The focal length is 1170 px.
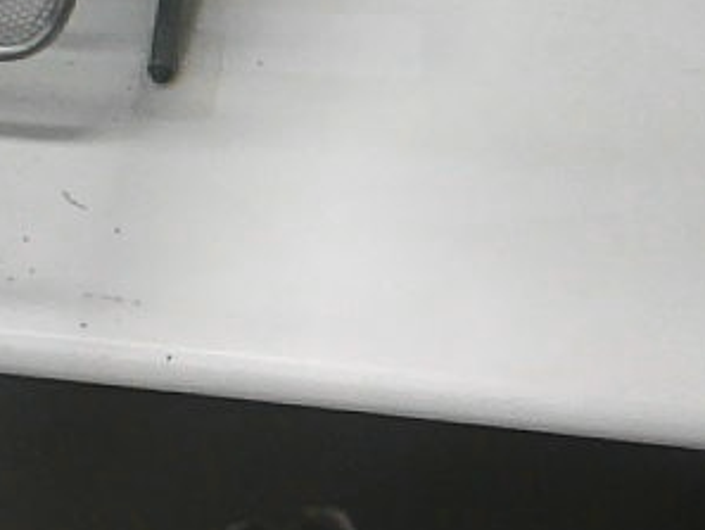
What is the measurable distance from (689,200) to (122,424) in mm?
660

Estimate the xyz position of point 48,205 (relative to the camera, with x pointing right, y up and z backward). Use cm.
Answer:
(-10.9, 2.1, -41.3)

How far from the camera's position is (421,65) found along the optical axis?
44.0 cm

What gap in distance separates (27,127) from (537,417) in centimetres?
21.1

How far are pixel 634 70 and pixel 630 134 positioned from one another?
0.093 ft

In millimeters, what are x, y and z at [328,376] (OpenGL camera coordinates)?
(-8, -37, -383)

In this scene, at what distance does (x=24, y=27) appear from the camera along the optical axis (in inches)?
15.32

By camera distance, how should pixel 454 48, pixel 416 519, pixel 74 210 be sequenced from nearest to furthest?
pixel 74 210, pixel 454 48, pixel 416 519

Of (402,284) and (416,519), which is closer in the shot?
(402,284)

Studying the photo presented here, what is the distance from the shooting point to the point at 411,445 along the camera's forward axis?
1006 mm

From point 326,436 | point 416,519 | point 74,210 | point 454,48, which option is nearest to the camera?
point 74,210

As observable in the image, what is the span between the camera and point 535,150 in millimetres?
422

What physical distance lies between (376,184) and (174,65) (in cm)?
8.9

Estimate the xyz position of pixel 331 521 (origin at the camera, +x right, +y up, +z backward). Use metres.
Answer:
(-0.002, -0.025, -0.114)

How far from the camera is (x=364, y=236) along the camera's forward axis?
16.00 inches

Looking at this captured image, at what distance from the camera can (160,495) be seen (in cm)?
109.9

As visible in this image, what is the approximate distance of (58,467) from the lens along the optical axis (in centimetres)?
106.2

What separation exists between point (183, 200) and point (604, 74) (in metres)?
0.160

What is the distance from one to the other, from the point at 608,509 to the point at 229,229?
2.543 feet

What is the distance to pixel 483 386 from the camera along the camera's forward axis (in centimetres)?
38.0

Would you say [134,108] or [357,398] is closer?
[357,398]

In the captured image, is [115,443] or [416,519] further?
[416,519]

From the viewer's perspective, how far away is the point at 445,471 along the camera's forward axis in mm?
1052
